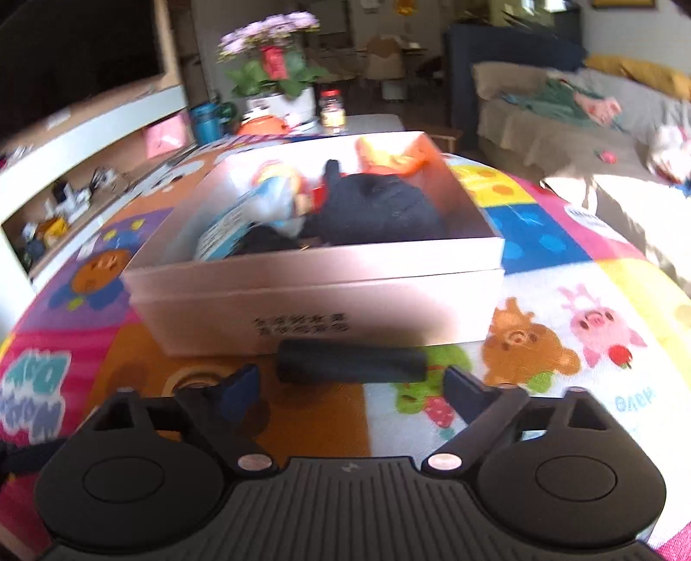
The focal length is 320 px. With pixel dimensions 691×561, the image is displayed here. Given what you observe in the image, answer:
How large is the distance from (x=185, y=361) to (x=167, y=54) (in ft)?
8.734

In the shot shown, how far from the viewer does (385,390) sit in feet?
0.511

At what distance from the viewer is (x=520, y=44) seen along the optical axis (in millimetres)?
1330

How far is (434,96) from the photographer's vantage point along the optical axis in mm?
3254

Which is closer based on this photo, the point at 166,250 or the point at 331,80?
the point at 166,250

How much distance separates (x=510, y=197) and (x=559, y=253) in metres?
0.096

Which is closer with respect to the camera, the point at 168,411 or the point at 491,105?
the point at 168,411

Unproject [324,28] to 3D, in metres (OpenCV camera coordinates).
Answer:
(-0.426, -4.377, 4.047)

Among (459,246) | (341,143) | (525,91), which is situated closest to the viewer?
(459,246)

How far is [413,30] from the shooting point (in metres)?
3.600

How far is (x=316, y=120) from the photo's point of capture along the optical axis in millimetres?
1140

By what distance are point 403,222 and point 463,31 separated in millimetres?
2071

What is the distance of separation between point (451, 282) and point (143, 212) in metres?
0.404

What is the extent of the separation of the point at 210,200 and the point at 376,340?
0.603 feet

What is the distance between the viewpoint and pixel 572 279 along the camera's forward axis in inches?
7.43

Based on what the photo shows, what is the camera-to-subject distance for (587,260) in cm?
20.2

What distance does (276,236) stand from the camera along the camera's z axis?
15.8cm

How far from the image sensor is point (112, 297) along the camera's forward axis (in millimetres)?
245

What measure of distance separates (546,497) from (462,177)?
33.9 centimetres

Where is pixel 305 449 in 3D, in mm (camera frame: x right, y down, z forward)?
(-21, 74, 136)

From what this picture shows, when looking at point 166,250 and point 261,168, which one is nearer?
point 166,250

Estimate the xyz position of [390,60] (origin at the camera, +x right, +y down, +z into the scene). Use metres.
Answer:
(0.447, -2.568, 2.899)

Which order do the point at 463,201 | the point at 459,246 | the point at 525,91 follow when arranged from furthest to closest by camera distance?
1. the point at 525,91
2. the point at 463,201
3. the point at 459,246
